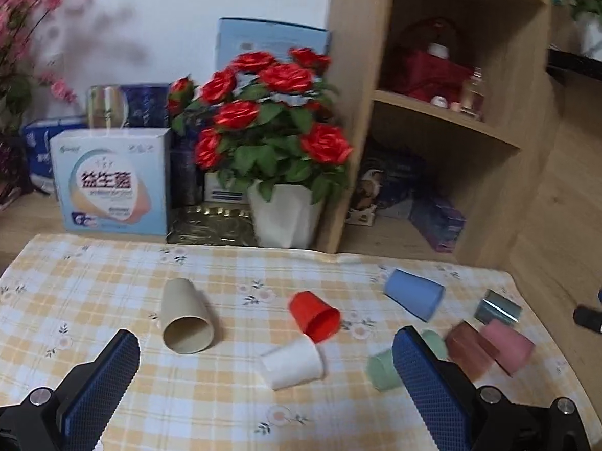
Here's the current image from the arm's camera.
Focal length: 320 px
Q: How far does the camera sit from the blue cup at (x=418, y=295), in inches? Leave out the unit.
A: 20.1
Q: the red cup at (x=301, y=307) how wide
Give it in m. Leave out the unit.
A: 0.054
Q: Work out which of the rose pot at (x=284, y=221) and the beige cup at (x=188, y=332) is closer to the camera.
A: beige cup
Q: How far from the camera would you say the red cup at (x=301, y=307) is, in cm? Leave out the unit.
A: 46.4
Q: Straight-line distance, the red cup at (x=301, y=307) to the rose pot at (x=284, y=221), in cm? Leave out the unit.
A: 20.2
